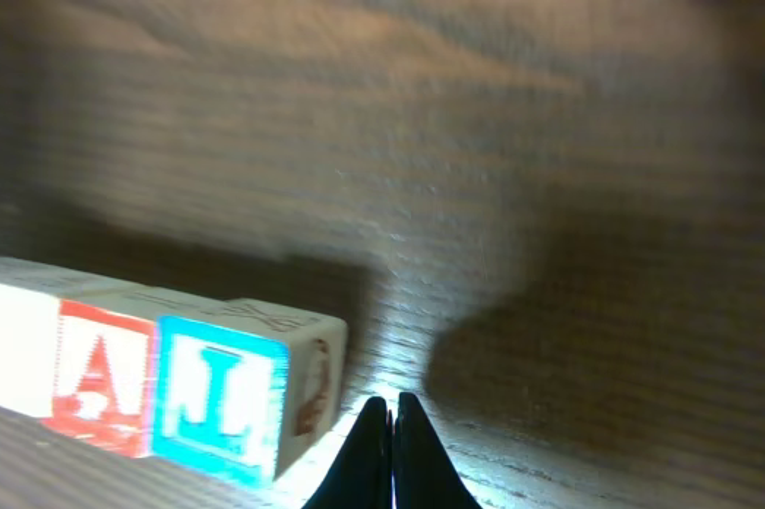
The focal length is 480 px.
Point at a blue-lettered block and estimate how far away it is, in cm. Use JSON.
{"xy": [223, 364], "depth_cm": 9.1}
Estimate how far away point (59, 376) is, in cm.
10.3
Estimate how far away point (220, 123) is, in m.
0.126
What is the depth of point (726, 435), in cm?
9.3
